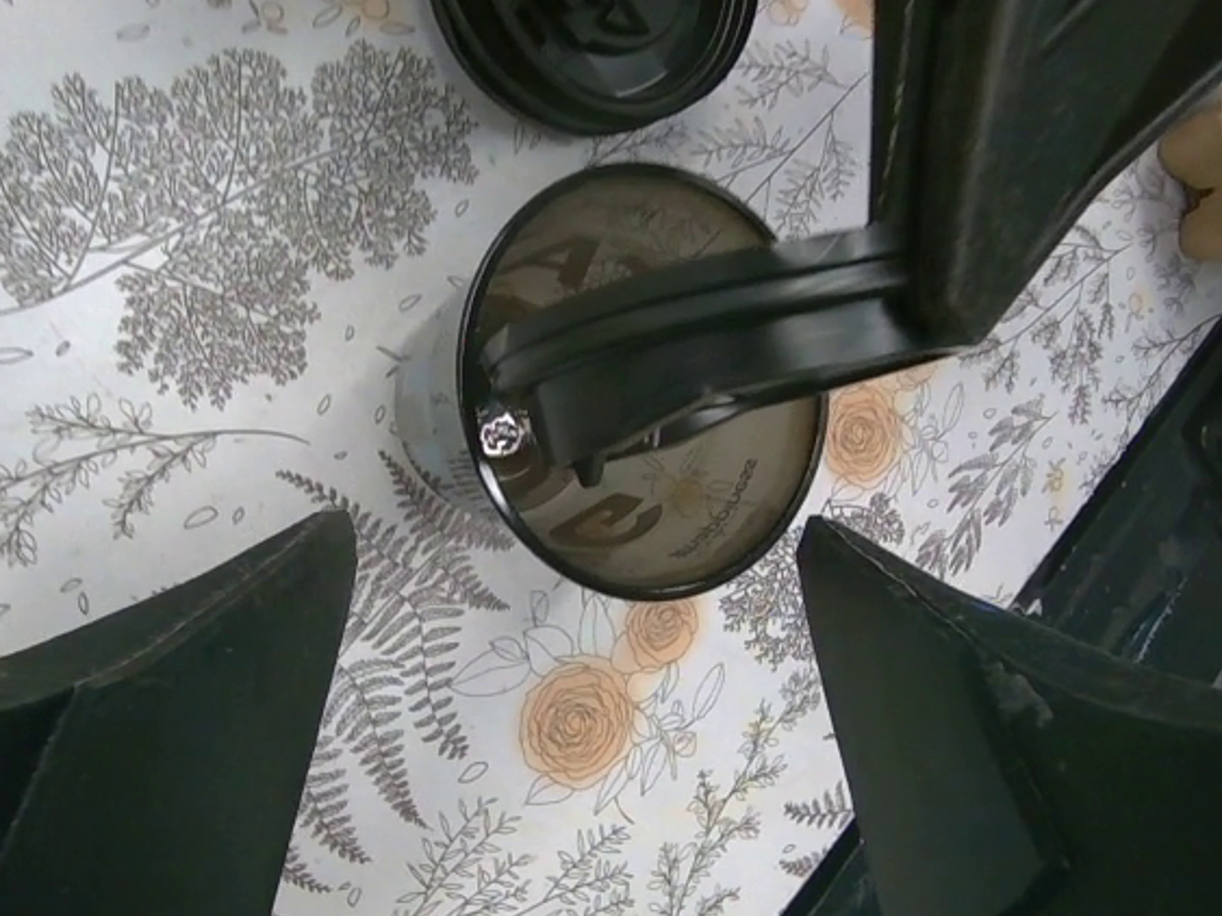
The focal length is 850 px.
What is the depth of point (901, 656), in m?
0.103
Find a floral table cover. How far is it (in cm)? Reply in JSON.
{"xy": [148, 231], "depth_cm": 21.8}
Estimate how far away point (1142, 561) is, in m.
0.390
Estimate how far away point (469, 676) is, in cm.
25.5
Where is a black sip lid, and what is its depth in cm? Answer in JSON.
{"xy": [593, 3], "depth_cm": 23.2}
